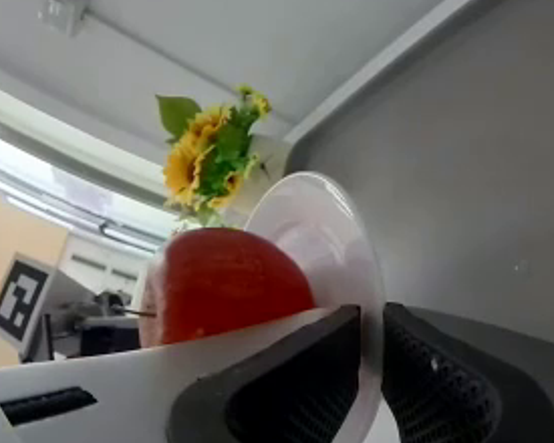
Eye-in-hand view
Prompt: Tell me how far into the scene the spot at pixel (494, 156) sits, measured from the camera. A rough figure will do.
Response: ~143 millimeters

Prompt: the spot at pixel (152, 119) or the spot at pixel (381, 61) nearer to camera
Response: the spot at pixel (381, 61)

Prompt: For this image, determine the depth of the spot at pixel (337, 141). A rough figure will do.
Response: ~322 millimeters

Prompt: Verify: the spot at pixel (418, 133) has smaller depth from the camera than the spot at pixel (448, 297). True or false?
Response: false

Prompt: In this picture, how far from the camera is the spot at pixel (309, 49)? A rough figure will do.
Response: ~475 millimeters

Prompt: Distance, the spot at pixel (494, 156) to the spot at pixel (309, 49)? A rough figure will do.
Response: ~431 millimeters

